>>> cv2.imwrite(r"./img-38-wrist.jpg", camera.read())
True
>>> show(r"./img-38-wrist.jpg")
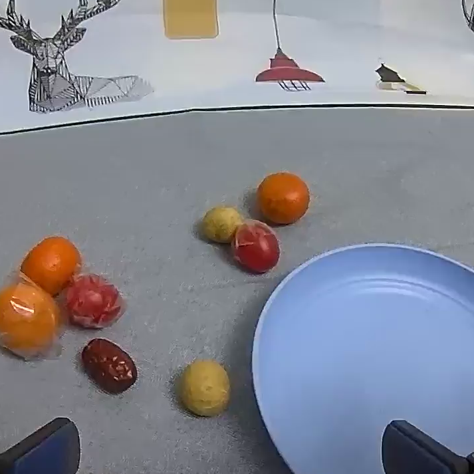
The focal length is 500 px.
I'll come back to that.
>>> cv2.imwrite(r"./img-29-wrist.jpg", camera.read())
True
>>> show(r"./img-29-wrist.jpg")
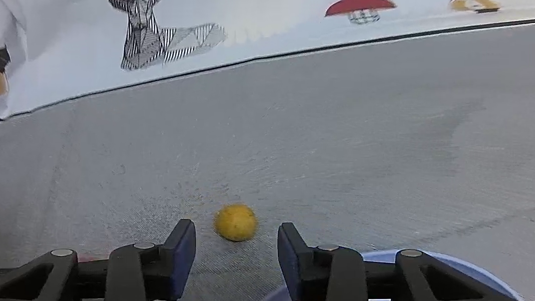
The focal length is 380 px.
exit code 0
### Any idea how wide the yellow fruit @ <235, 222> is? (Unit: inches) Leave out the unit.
1.3

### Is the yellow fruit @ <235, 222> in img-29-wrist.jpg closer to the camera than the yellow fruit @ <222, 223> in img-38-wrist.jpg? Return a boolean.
True

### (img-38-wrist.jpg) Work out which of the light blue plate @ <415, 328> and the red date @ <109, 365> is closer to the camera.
red date

